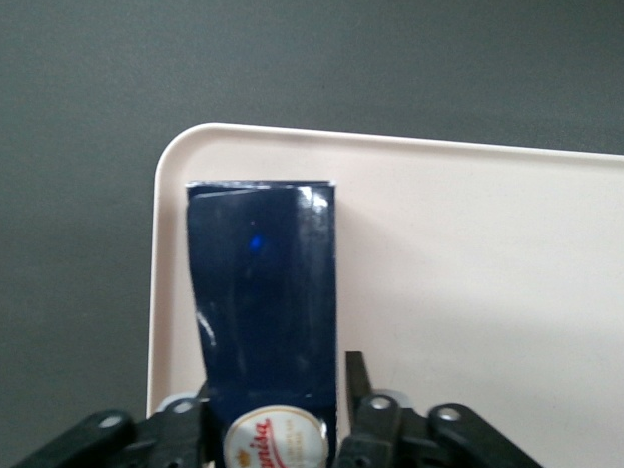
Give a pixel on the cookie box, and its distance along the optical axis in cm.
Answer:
(261, 286), 10.8 cm

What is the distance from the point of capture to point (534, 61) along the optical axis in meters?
0.22

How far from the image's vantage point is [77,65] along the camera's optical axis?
0.23m

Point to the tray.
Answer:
(474, 275)

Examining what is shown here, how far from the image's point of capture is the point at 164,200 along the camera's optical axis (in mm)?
223

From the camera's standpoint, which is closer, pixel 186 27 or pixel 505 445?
pixel 505 445

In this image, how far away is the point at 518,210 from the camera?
226 millimetres

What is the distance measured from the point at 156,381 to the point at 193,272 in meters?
0.15

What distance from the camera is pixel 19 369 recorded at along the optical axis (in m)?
0.24

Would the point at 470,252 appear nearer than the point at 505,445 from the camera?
No

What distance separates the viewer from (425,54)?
223mm

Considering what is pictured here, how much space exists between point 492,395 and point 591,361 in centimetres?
6.3

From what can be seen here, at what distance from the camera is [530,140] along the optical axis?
0.735ft

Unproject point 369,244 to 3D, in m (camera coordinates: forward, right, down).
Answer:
(0.229, 0.034, 0.007)

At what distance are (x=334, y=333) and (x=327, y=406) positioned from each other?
0.072 feet

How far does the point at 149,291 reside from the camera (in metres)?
0.24

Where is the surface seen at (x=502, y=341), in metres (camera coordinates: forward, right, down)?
(0.231, 0.115, 0.065)

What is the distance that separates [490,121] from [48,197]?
0.27 meters

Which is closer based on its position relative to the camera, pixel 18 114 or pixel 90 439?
pixel 90 439
